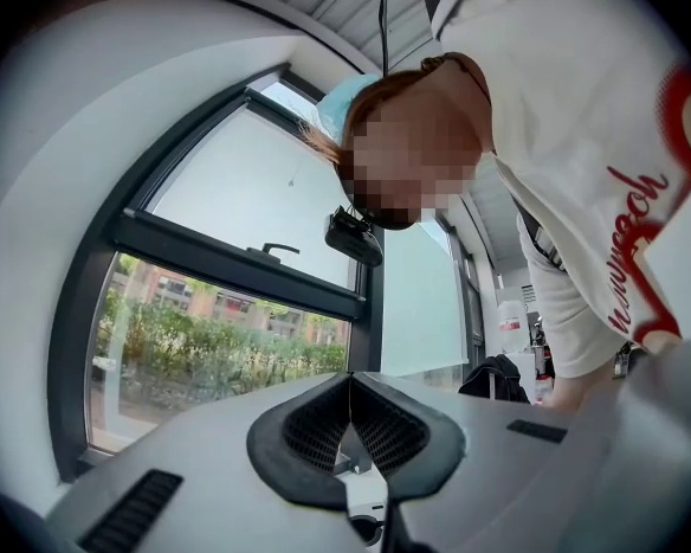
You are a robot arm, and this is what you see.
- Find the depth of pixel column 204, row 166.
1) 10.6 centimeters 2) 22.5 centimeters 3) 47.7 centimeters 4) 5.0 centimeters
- 3
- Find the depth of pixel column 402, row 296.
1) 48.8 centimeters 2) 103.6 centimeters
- 2
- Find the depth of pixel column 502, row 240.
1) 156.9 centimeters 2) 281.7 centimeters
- 2
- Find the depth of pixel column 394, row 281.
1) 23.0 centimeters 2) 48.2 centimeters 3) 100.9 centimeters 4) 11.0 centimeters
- 3
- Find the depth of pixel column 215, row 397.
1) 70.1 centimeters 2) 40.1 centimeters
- 2
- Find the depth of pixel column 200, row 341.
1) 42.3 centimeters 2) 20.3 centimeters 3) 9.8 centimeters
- 1
